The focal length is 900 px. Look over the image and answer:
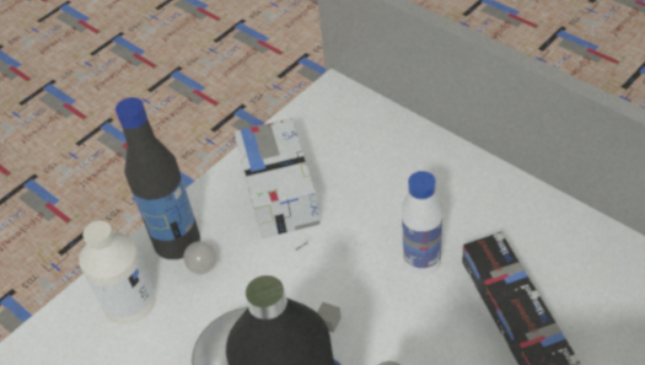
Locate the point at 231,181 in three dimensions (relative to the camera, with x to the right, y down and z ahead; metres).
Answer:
(-0.119, -0.001, 1.177)

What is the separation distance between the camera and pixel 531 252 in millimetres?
1059

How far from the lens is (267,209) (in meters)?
1.070

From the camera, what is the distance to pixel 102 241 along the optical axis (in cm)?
95.5

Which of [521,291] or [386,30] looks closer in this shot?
[521,291]

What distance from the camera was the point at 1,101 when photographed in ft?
7.566

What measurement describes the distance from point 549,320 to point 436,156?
301 millimetres

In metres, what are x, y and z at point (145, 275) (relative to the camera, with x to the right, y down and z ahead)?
(-0.202, 0.107, 1.024)

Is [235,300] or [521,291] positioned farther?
[235,300]

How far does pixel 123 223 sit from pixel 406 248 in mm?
1113

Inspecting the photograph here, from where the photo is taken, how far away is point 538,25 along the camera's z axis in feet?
7.596

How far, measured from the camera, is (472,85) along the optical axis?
43.66 inches

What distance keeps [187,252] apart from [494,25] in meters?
1.489

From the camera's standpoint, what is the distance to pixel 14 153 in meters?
2.179

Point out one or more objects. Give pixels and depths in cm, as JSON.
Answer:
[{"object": "box", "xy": [520, 313], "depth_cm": 96.0}, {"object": "ball", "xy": [200, 257], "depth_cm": 105.4}, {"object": "bottle", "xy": [156, 183], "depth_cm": 99.6}]

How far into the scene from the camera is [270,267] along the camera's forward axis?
107.9 centimetres

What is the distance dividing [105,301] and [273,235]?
22.0 centimetres
